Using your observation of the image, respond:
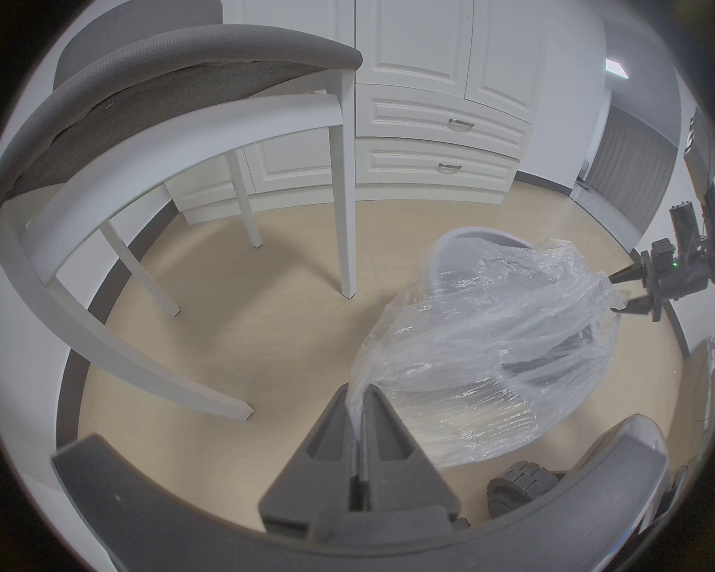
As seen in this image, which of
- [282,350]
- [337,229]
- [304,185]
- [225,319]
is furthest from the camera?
[304,185]

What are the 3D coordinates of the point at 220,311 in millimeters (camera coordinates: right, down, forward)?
(-344, 63, 423)

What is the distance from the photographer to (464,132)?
0.557 meters

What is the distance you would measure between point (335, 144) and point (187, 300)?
559 millimetres

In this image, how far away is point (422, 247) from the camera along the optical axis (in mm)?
584

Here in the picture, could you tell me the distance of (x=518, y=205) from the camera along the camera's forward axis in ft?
2.892

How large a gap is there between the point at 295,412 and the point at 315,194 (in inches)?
29.48

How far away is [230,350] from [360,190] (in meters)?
0.724

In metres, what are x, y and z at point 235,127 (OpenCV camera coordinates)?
(-0.092, -0.121, 0.105)

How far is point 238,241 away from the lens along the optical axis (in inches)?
24.06

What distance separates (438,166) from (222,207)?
925 millimetres

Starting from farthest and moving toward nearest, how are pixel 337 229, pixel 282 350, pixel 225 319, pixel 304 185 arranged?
pixel 304 185
pixel 225 319
pixel 282 350
pixel 337 229

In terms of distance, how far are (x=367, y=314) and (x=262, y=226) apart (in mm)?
534

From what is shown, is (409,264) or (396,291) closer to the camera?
(396,291)

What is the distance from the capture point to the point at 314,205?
764 mm

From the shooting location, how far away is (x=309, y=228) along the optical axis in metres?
0.651

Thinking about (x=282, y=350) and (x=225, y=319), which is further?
(x=225, y=319)

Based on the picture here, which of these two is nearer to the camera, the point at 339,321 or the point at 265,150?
the point at 339,321

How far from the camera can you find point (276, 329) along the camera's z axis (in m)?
0.396

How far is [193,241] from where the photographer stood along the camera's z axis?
626 millimetres

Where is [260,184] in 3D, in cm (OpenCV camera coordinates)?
(-38.0, -40.0, 65.3)

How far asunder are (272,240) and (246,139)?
52.7 cm

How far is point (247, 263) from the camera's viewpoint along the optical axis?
0.533m
